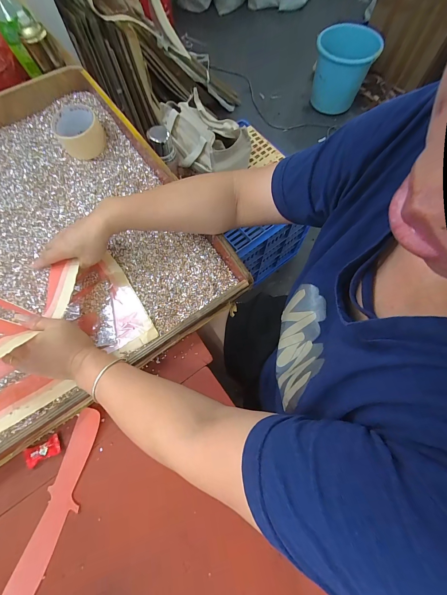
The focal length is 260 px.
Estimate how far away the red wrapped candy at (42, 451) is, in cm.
36.9
